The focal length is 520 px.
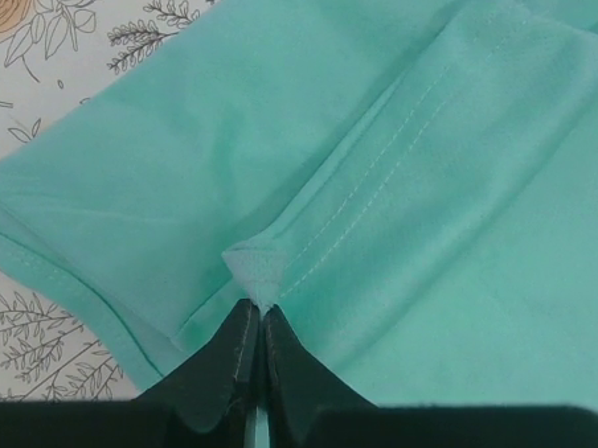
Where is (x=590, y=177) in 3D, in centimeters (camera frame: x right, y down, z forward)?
(10.8, -1.7, 19.9)

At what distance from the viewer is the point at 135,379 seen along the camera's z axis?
0.21m

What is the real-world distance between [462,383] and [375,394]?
0.04m

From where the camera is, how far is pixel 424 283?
19.5cm

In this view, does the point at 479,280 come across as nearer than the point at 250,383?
No

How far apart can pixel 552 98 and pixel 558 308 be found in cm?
7.9

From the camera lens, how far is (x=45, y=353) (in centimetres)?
21.1

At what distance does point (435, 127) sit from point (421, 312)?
0.229ft

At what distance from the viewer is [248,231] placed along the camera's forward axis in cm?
19.8

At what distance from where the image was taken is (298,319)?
190 mm

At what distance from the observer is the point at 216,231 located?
0.20 metres

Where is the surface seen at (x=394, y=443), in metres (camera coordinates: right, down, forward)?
(0.006, 0.014, 0.032)

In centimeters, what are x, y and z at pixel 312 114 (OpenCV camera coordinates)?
(0.5, -4.0, 19.5)

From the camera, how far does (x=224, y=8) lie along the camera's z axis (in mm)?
194

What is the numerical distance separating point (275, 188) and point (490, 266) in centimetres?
8.7

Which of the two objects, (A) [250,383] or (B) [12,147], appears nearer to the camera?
(A) [250,383]

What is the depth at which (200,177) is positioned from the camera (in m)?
0.20

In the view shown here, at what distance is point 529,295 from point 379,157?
0.08m

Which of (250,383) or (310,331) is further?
(310,331)

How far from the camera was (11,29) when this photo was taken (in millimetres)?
199
